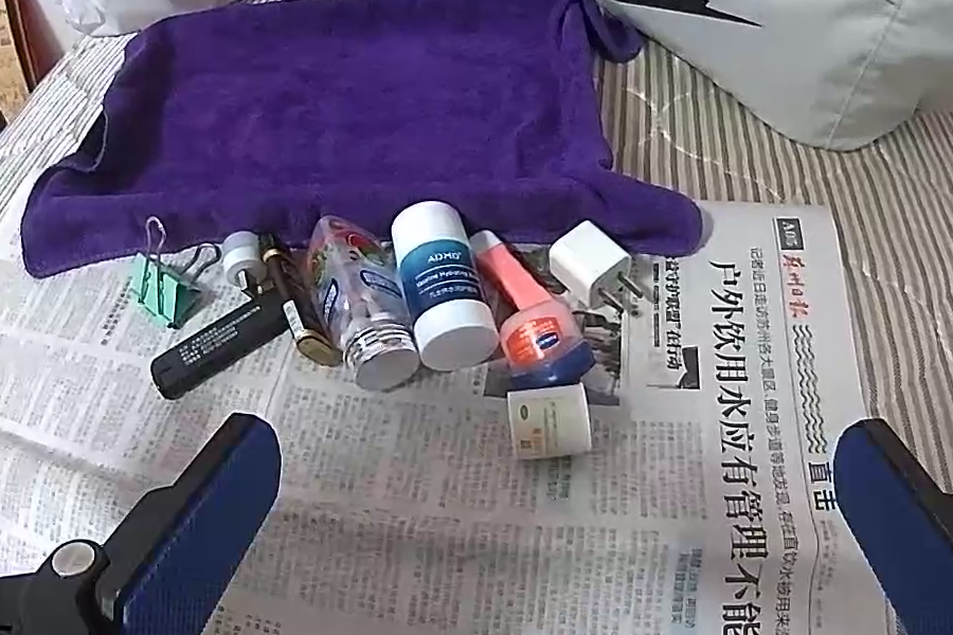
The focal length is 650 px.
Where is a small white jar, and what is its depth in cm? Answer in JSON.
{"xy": [547, 420], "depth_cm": 24.5}
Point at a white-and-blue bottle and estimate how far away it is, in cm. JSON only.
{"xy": [445, 288], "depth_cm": 27.7}
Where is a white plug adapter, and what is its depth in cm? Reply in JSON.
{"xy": [593, 267], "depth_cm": 29.7}
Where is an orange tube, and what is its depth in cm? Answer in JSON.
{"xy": [535, 314], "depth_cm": 27.6}
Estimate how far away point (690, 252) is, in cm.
32.7
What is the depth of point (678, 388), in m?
0.283
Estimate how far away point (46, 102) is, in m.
0.433
